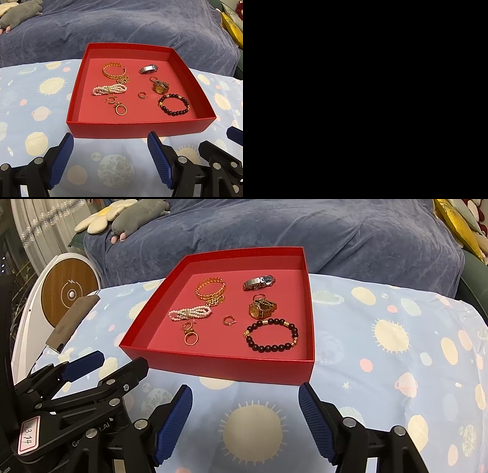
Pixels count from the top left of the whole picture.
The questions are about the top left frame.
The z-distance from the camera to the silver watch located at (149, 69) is 0.30 m.
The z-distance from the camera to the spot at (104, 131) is 0.17 m.
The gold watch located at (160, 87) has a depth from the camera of 0.26 m.
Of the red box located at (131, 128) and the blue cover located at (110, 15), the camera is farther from the blue cover.
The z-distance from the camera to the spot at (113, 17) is 0.67 m.
